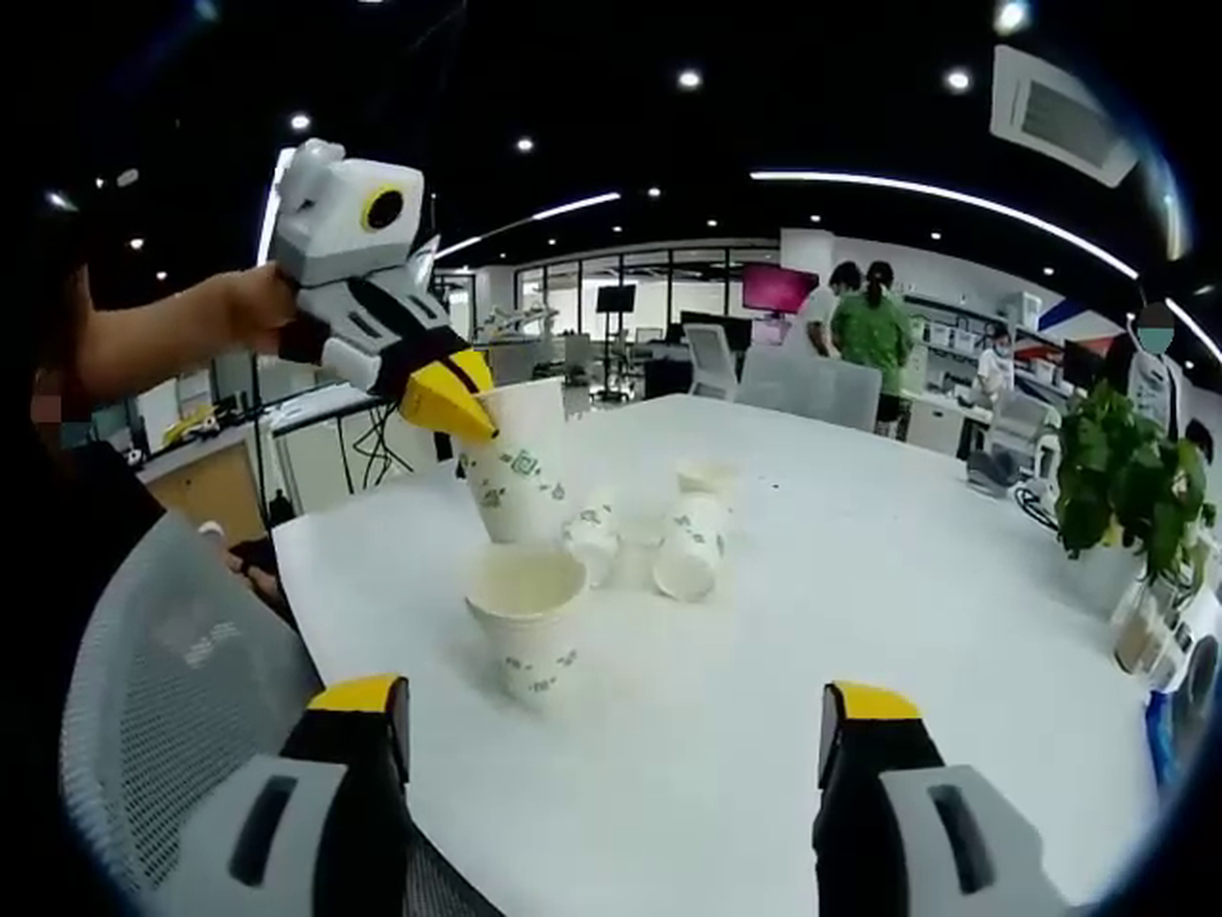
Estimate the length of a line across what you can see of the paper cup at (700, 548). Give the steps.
Real size ≈ 5.4 cm
Opposite edges: (664, 537), (722, 555)
Size in pixels = √((722 − 664)² + (555 − 537)²) = 61 px
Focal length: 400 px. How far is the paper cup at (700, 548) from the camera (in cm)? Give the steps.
Depth = focal length × real size / size in pixels = 400 × 5.4 / 61 = 35.4 cm
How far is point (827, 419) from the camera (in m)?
1.044
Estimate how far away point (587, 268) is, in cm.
548.6
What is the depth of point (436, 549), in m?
0.420
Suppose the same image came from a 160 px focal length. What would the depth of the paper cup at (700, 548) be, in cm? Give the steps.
Depth = focal length × real size / size in pixels = 160 × 5.4 / 61 = 14.2 cm
